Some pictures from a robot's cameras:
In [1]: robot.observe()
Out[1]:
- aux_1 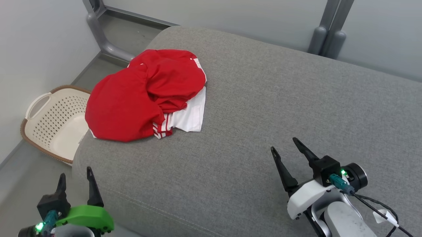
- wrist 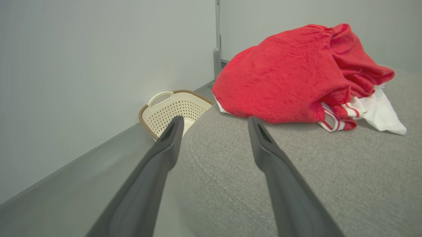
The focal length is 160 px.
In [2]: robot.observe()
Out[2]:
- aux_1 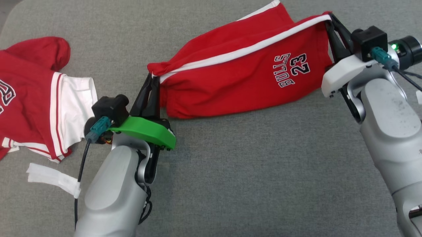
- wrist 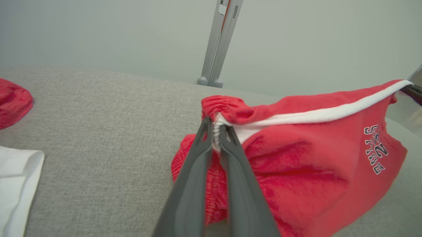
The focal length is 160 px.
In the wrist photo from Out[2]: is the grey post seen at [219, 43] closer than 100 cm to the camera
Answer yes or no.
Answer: yes
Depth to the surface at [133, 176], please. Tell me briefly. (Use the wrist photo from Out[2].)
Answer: About 15.0 cm.
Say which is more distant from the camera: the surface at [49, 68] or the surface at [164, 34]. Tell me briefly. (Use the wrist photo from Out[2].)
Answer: That would be the surface at [164, 34].
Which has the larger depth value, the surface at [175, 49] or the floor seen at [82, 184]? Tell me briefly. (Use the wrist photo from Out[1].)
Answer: My answer is the surface at [175, 49].
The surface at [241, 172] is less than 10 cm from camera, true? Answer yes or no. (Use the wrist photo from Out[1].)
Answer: no
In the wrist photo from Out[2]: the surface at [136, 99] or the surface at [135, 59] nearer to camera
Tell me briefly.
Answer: The surface at [136, 99] is closer.
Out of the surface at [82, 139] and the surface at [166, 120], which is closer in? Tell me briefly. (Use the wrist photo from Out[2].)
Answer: The surface at [82, 139] is closer.
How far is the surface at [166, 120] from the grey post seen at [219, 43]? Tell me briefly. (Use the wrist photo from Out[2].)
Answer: They're about 44.0 cm apart.
